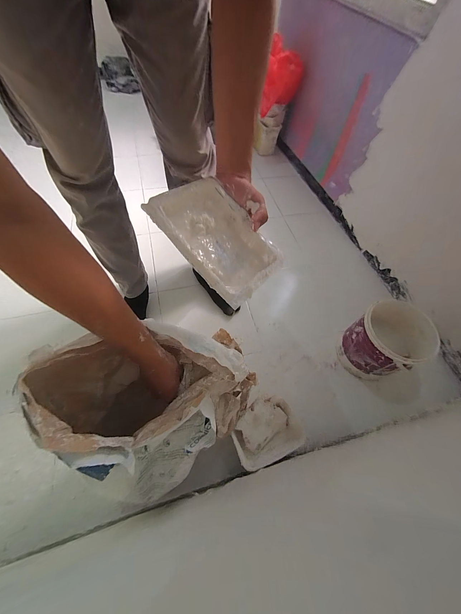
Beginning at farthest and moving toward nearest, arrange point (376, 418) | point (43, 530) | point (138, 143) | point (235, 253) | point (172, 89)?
point (138, 143) > point (376, 418) > point (43, 530) > point (172, 89) > point (235, 253)

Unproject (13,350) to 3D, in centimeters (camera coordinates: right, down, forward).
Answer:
(-70.4, 14.3, 75.6)

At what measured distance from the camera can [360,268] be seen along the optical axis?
3.631 ft

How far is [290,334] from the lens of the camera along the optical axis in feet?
2.758

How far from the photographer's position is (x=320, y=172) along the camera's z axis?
118.9 centimetres

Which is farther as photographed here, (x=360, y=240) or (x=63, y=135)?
(x=360, y=240)

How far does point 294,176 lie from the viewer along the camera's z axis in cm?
145.8

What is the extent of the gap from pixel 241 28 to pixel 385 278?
101.6 centimetres

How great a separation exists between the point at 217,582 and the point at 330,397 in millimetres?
518

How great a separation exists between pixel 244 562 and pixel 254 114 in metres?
0.830

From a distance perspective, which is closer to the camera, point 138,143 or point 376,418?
point 376,418

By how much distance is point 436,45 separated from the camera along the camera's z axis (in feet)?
2.158

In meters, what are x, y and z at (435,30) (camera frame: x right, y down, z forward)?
(0.556, -0.748, 0.647)

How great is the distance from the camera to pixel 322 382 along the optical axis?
76.0 cm

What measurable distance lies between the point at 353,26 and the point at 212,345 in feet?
4.232

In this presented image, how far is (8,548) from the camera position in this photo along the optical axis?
19.27 inches

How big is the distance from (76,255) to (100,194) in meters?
0.314

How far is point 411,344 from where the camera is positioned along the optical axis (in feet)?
2.309

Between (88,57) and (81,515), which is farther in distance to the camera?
(81,515)

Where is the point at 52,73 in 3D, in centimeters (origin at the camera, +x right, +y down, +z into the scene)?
(-26.3, -34.5, 35.6)

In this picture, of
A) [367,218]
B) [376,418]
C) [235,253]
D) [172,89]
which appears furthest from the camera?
[367,218]

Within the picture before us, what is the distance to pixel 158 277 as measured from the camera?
35.92 inches

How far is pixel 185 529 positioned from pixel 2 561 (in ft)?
1.251
